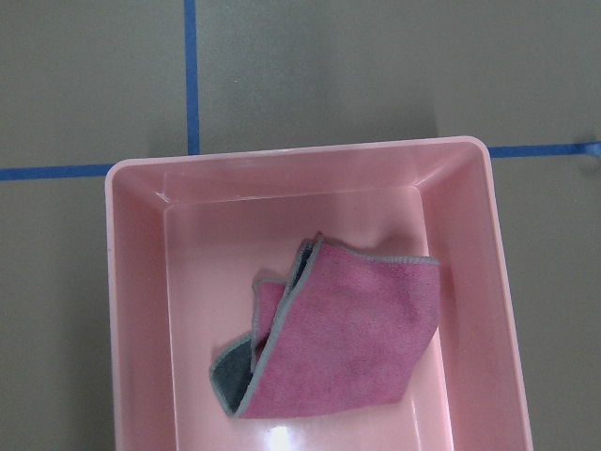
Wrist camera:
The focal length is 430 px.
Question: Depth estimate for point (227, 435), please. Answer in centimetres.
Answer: 34.4 cm

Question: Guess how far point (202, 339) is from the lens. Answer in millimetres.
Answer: 351 mm

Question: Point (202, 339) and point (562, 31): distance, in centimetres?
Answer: 43.2 cm

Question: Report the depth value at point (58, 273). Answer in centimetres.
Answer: 35.4 cm

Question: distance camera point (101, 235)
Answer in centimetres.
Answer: 35.9 cm

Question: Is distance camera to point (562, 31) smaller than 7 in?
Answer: No

